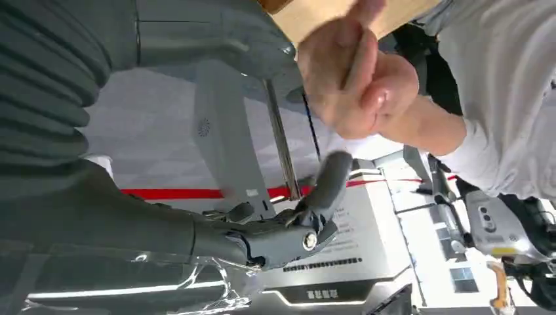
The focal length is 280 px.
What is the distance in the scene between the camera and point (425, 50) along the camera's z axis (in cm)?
83.2

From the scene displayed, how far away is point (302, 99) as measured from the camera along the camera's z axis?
2.412m

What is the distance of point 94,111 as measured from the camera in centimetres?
189.8

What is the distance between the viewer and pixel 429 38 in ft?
2.717
